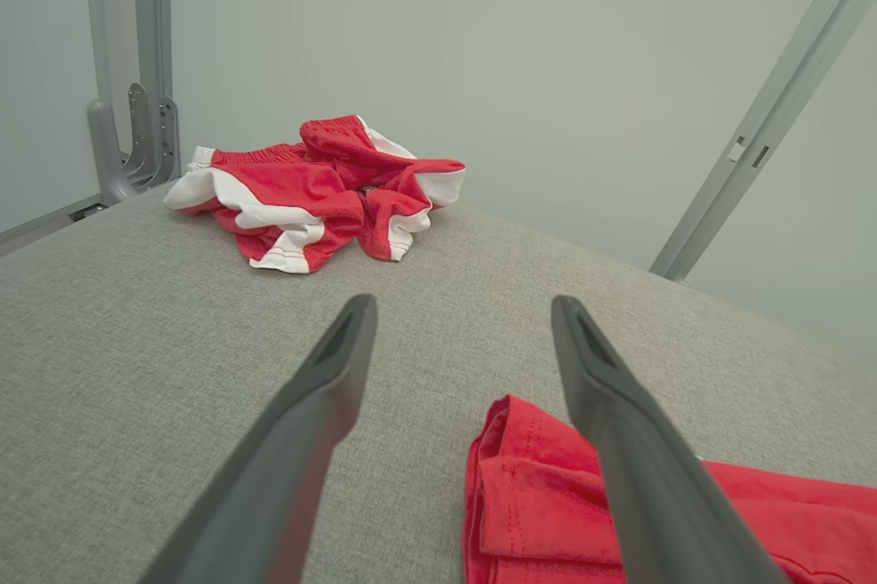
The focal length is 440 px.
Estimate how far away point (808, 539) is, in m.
0.226
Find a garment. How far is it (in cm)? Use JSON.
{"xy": [313, 193], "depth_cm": 31.6}
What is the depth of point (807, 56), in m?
0.587
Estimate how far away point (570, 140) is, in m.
0.679
